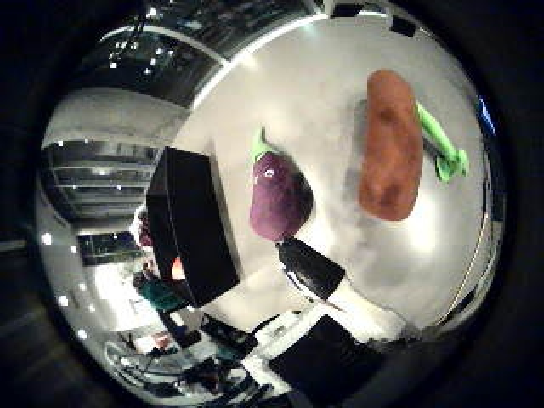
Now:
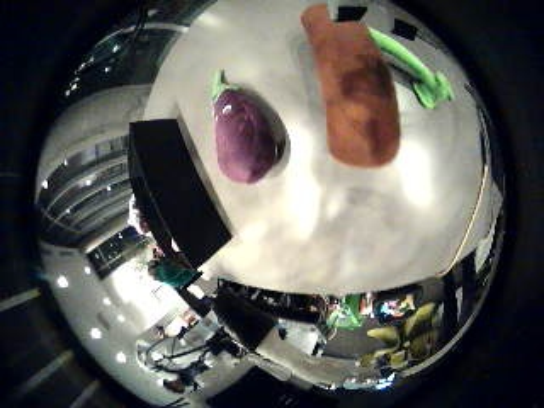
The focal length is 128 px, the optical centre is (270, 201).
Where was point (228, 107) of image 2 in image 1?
[270, 172]
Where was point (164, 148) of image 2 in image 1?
[193, 184]
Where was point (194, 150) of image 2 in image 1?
[222, 195]
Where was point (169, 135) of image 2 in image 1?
[200, 171]
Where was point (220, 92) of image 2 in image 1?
[262, 153]
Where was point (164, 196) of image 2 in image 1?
[185, 230]
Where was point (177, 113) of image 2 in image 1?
[211, 151]
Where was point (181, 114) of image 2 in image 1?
[214, 154]
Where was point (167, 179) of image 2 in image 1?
[191, 214]
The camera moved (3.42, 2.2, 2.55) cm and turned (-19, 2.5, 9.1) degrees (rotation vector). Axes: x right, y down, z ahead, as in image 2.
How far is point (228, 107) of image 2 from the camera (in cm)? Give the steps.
Same point in image 1: (270, 172)
Lens distortion: too large to triangulate
Depth: about 13.9 cm
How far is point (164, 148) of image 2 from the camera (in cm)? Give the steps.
Same point in image 1: (193, 184)
Lens distortion: too large to triangulate
Depth: about 23.7 cm
